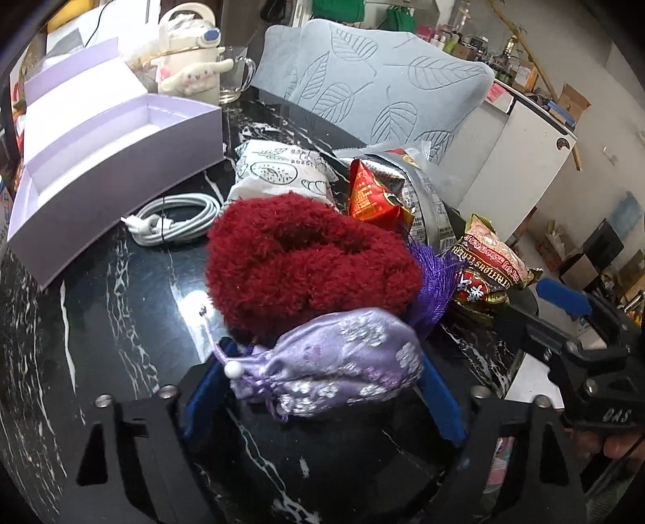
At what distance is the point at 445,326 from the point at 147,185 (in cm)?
25.6

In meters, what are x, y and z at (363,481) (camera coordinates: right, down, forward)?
(0.021, 0.103, 0.088)

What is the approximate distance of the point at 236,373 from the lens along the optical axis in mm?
86

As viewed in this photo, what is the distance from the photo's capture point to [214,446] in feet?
0.29

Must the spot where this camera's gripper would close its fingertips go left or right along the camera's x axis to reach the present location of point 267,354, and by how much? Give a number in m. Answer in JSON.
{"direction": "left", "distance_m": 0.020}

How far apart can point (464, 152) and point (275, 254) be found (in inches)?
60.77

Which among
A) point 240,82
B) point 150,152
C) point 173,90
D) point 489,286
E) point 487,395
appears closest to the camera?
point 487,395

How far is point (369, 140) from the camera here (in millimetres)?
401

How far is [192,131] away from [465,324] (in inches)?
10.53

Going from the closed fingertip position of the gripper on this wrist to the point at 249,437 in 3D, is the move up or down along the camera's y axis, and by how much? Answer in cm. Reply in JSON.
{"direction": "down", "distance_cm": 4.3}

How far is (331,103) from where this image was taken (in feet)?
1.39

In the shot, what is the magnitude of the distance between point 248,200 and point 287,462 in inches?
4.99

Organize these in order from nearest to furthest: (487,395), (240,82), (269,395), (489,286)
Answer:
(487,395) → (269,395) → (489,286) → (240,82)

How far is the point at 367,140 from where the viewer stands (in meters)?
0.40

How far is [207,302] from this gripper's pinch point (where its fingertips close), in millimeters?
68

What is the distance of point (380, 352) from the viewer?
8.2 cm

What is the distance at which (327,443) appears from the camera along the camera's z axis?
0.325 ft

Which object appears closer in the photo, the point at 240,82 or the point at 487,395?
the point at 487,395

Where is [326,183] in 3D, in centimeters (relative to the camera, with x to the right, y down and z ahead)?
(0.3, -5.8, 15.2)

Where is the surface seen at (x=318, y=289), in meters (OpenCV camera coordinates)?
(-0.001, 0.007, 0.101)

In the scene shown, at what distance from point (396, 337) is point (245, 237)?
7.1 cm

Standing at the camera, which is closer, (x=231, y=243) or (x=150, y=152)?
(x=231, y=243)

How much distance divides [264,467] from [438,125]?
0.46 meters

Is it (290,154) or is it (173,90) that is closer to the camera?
(290,154)

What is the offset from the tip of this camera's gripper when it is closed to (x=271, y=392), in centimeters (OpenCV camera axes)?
(-2.0, 1.3, -4.2)

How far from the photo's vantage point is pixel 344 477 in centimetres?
8.9

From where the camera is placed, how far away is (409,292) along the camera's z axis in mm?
98
